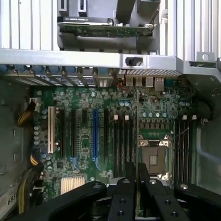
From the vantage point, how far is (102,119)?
35.5 centimetres

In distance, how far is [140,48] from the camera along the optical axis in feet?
1.23

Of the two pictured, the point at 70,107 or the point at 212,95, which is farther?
the point at 70,107

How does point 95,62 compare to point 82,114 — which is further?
point 82,114

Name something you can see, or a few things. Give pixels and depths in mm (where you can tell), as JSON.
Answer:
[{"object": "ram", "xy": [136, 134]}, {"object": "processor socket", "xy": [153, 157], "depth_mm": 359}]

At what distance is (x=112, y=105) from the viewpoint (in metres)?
0.36

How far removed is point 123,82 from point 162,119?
0.357 feet

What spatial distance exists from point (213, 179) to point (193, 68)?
0.21 m

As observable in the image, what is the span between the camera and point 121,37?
339mm

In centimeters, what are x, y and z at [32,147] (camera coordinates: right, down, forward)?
(-14.7, 6.9, 34.8)

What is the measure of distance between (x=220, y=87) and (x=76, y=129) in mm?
258

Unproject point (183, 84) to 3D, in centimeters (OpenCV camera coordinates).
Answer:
(14.0, -5.1, 33.9)

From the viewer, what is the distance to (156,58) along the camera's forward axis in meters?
0.21

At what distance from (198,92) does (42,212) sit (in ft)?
1.17

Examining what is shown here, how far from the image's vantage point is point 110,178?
1.173 ft

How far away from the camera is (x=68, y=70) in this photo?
0.774ft

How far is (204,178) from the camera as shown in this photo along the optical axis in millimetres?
334

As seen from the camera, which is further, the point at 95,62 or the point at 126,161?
the point at 126,161
